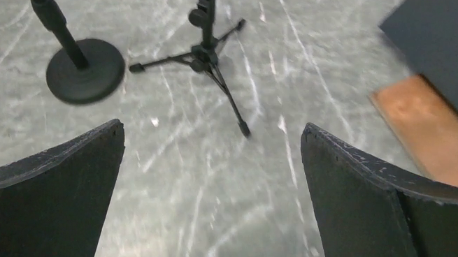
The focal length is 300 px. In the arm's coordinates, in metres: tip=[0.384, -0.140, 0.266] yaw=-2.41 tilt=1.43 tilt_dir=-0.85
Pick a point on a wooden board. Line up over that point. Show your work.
Wooden board: pixel (454, 158)
Going straight down, the gripper lands at: (204, 214)
Offset right in the image ~ 0.334 m
Offset up in the image ~ 0.074 m
Image right, in the arm's axes = (cos(yaw), sin(yaw)) = (cos(-2.41), sin(-2.41)) = (-0.744, -0.668)
Image up, in the arm's axes = (-sin(yaw), cos(yaw)) = (0.668, -0.744)
Move = offset right * image right + offset up * image up = 0.334 * (-0.744, -0.668) + 0.074 * (0.668, -0.744) = (-0.199, -0.278) m
Target = tip + move = (0.384, -0.140) + (-0.199, -0.278) = (0.185, -0.418) m
Length of the move = sqrt((-0.199)**2 + (-0.278)**2) = 0.342 m
Lined up before the move (within 0.02 m)? 0.342 >= 0.02, so no
